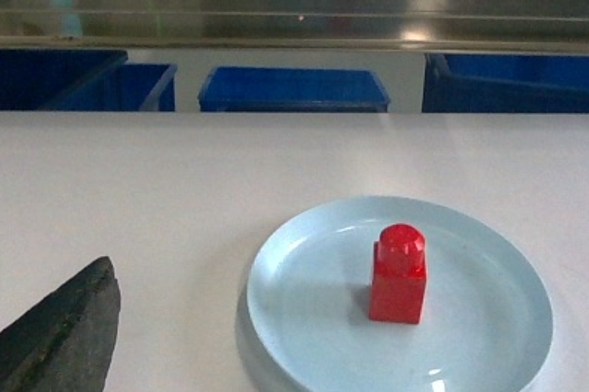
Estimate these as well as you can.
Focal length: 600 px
> Is the red block @ column 399, row 278 positioned less than 300 mm from the arm's fingertips? Write 1 for yes and 0 for no.
1
> Is the pale blue plate @ column 484, row 368 to the gripper's left or to its right?
Right!
> To line the tool tip up with the pale blue plate @ column 484, row 368, do you move up or down in the image?
Down from the camera's view.
